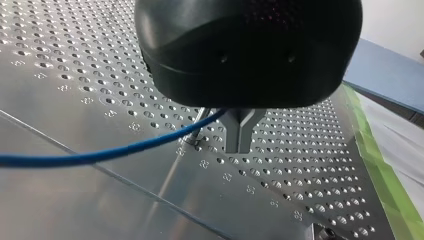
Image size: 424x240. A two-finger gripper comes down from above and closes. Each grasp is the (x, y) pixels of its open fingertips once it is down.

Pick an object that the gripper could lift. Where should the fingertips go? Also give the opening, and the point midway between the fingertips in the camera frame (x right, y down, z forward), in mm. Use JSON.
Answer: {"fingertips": [[102, 149], [211, 141]], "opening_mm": 88, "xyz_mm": [-34, 10, 208]}

